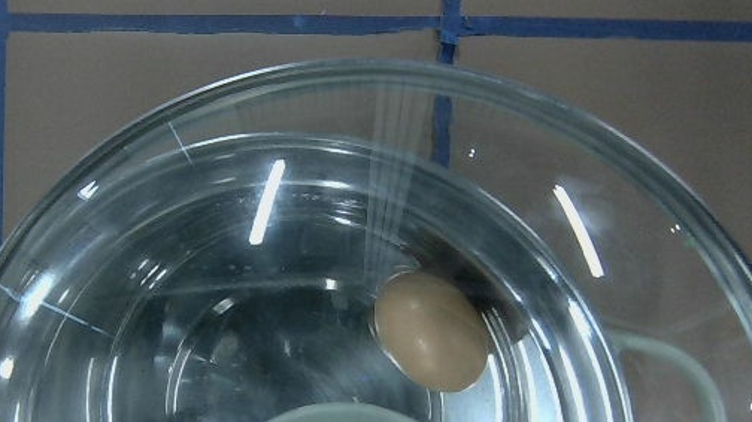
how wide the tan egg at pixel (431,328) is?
Somewhere near 55 mm.
